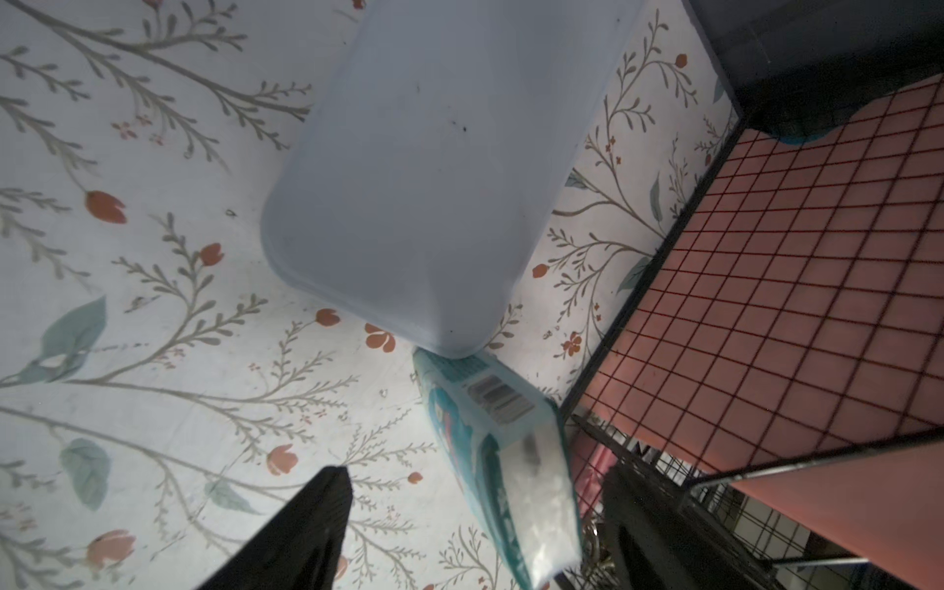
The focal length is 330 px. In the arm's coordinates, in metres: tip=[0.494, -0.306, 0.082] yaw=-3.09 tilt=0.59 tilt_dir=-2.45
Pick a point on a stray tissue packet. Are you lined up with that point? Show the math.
Stray tissue packet: at (493, 439)
Spot straight below the gripper: (470, 481)
Error right in the picture ≈ 0.001 m
Error up in the picture ≈ 0.017 m
Picture right, in the arm's axes = (cos(yaw), sin(yaw)) = (cos(-3.09), sin(-3.09)) = (-0.999, -0.052)
Picture up, in the arm's axes = (-sin(yaw), cos(yaw)) = (0.052, -0.999)
Move = error right × picture right + error up × picture up = 0.001 × (-0.999, -0.052) + 0.017 × (0.052, -0.999) = (0.000, -0.017) m
New position = tip + move = (0.494, -0.306) + (0.000, -0.017) = (0.494, -0.323) m
Length of the move = √(0.000² + (-0.017)²) = 0.017 m
Lined up (within 0.02 m)? 0.017 < 0.02, so yes
